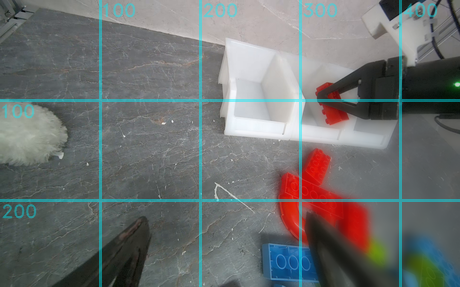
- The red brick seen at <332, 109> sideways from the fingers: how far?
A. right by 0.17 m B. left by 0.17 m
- A. right by 0.17 m
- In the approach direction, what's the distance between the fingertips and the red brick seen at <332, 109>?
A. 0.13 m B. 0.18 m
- B. 0.18 m
